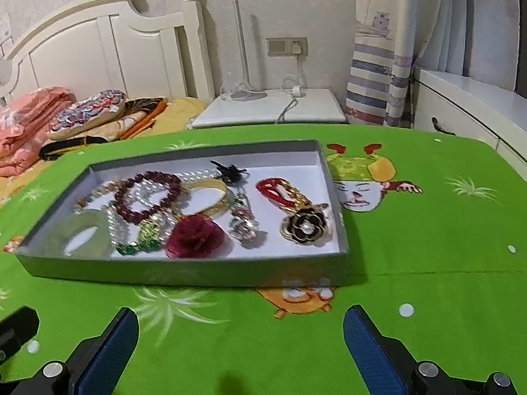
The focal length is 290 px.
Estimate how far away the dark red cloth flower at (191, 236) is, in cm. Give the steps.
Real size ≈ 4.4 cm
Edge pixels: (169, 236), (225, 236)
Size in pixels = 225 - 169 = 56 px
Distance from the camera = focal length · real size / size in pixels = 290 · 4.4 / 56 = 22.8 cm
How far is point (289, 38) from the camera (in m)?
1.004
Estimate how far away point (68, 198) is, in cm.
29.6
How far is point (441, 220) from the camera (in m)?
0.218
